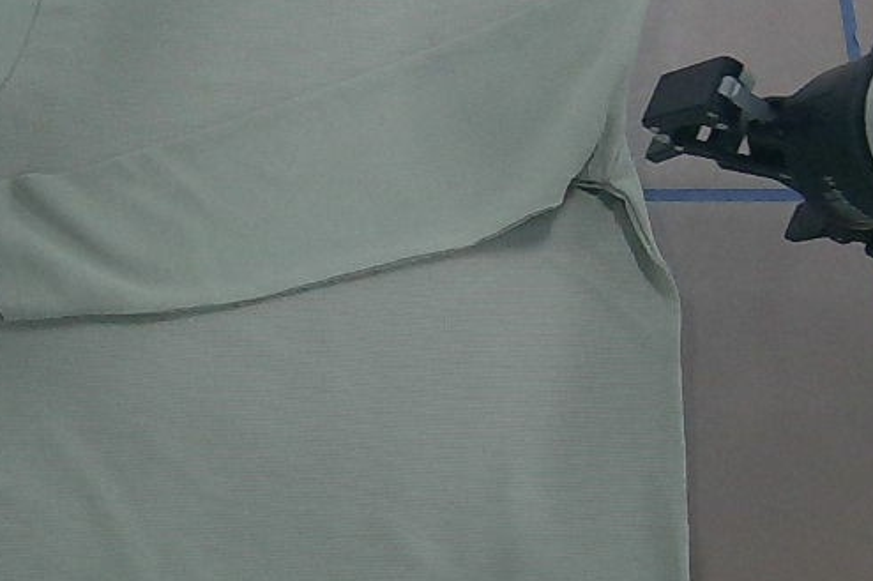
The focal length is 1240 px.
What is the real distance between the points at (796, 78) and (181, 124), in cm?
46.5
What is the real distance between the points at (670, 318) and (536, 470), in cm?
14.7
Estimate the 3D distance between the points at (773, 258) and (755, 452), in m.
0.149
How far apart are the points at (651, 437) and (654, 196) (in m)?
0.182
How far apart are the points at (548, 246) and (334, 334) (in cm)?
16.8
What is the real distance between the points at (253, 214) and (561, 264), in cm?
22.3
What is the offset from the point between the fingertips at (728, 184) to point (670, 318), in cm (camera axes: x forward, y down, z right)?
18.3, 7.0, 1.4
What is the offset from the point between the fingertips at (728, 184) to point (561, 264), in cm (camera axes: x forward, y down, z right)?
20.3, 3.1, -5.9
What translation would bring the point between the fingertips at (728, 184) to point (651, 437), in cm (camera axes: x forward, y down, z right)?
15.3, 15.0, -0.7
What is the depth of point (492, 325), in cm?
86.0
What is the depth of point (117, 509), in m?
0.807
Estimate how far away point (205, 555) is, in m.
0.800
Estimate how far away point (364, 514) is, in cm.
81.2
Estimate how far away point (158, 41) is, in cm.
93.7
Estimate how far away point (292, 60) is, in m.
0.937
